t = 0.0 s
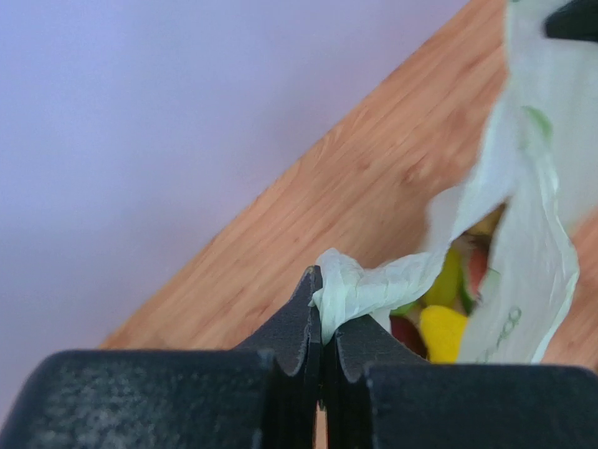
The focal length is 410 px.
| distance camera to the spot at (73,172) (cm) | 42 |
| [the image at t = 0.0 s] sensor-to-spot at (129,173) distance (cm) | 46 |
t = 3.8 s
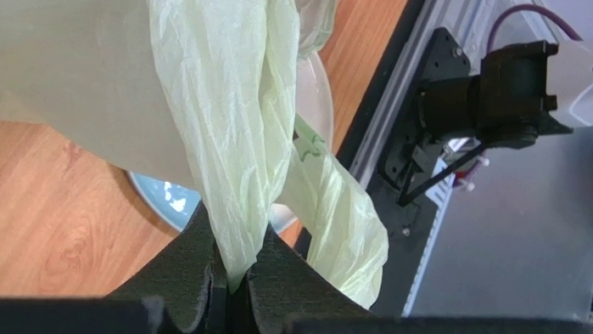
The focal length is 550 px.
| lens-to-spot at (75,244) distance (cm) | 35 |
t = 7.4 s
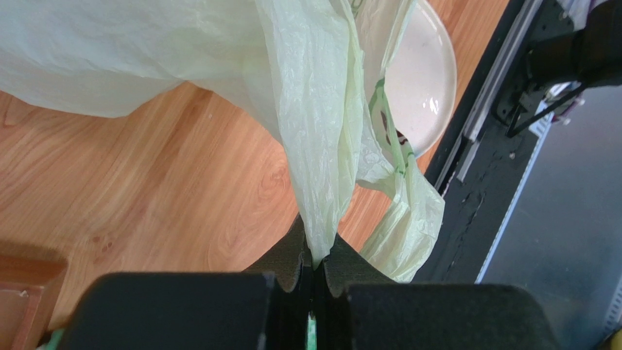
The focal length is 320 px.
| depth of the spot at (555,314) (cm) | 51 |
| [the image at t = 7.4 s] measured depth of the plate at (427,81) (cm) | 38 |
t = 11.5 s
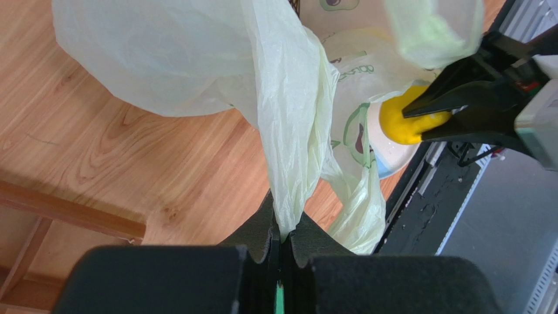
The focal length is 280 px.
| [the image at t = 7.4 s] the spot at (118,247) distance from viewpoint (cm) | 28 |
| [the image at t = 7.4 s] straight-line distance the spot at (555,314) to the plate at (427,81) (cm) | 45 |
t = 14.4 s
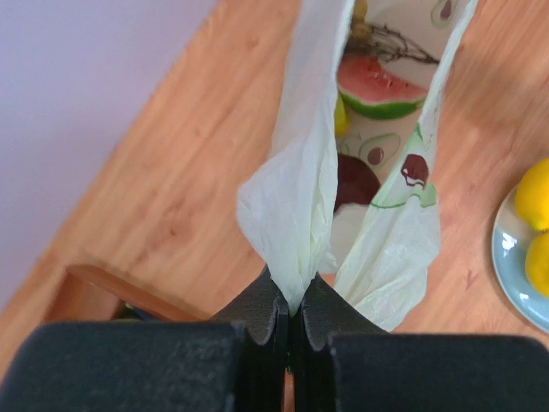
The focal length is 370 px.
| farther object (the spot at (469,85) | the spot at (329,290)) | spot at (469,85) |
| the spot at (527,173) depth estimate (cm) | 39 |
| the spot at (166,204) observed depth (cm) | 53 |
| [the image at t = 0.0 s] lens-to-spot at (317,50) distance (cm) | 52 |
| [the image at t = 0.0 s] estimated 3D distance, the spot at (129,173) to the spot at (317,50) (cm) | 28 |
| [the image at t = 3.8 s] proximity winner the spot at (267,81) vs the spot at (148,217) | spot at (267,81) |
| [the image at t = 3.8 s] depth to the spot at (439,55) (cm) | 62 |
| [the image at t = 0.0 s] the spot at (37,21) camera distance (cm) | 33 |
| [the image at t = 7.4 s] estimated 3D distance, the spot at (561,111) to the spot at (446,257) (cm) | 30 |
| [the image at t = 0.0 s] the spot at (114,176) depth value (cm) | 45 |
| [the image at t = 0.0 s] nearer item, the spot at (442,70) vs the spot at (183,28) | spot at (183,28) |
